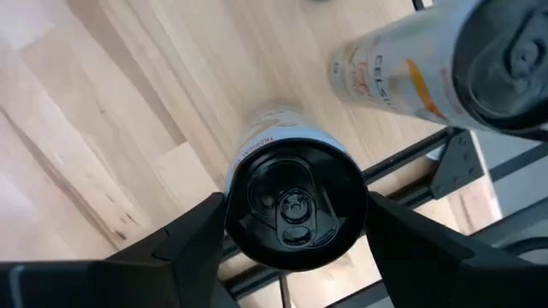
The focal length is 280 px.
**Question:** Measure how far the black lid seen at (501, 56) is from the gripper's fingertips.
**Answer:** 8.8 cm

**Question:** Measure how far the can seen at (297, 189) is from the gripper's fingertips.
**Answer:** 0.5 cm

